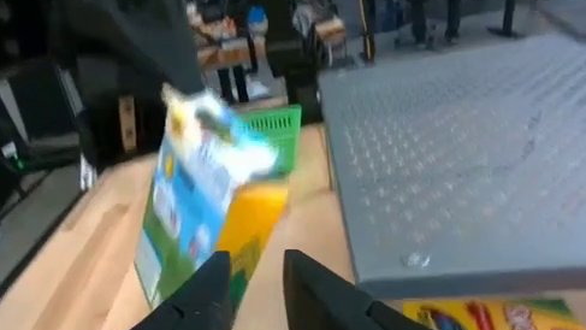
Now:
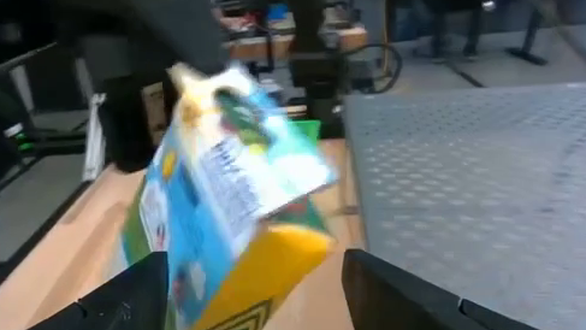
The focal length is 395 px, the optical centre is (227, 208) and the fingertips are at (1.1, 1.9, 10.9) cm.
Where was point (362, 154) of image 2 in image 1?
[338, 137]
